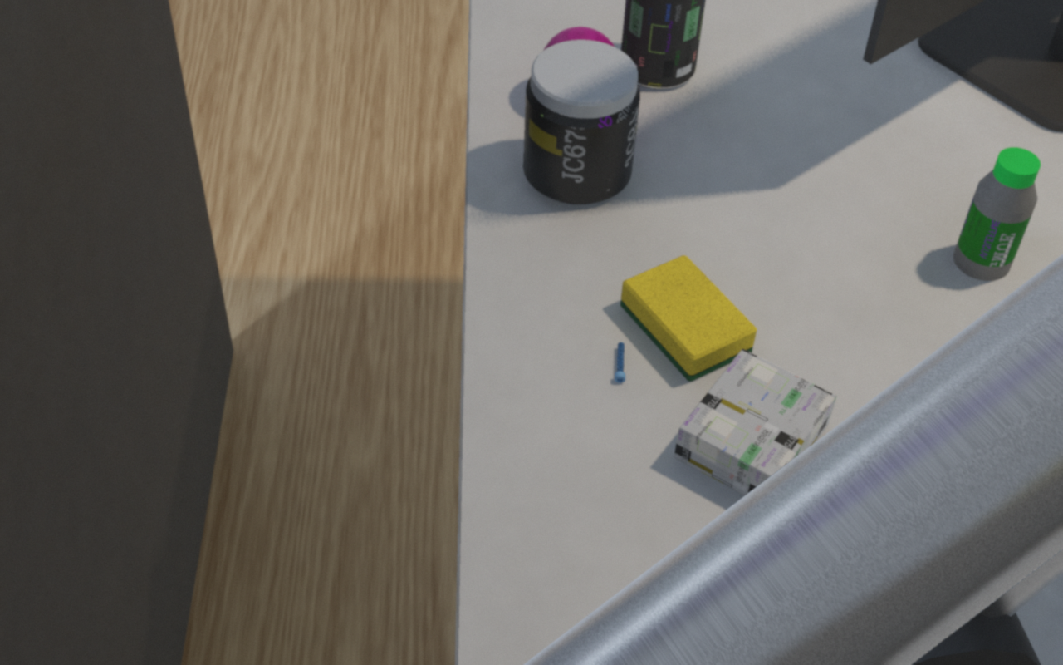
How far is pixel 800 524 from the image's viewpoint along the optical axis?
478 millimetres

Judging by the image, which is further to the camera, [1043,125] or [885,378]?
[1043,125]

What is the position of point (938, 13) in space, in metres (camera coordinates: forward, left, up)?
(1.065, -0.307, 0.241)

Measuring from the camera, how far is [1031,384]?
47.3cm

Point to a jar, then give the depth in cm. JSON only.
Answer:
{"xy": [580, 121], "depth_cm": 103.7}

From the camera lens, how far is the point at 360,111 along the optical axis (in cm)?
228.3

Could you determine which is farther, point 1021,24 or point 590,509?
point 1021,24

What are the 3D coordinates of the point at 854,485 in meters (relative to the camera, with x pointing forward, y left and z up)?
(0.477, -0.110, -0.052)

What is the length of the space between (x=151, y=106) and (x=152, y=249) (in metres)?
0.14

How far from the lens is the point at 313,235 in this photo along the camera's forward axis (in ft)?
6.84

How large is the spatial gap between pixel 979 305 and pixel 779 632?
2.086 ft

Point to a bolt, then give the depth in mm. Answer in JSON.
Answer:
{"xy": [620, 360], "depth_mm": 984}

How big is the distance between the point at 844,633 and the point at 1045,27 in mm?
949

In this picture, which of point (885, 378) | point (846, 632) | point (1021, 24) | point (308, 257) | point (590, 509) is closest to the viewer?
point (846, 632)

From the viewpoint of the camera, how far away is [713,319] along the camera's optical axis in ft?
3.24

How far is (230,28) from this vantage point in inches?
95.38

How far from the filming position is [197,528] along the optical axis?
1689 millimetres

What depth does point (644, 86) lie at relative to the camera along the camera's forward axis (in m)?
1.20

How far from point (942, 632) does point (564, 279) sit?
0.59 meters
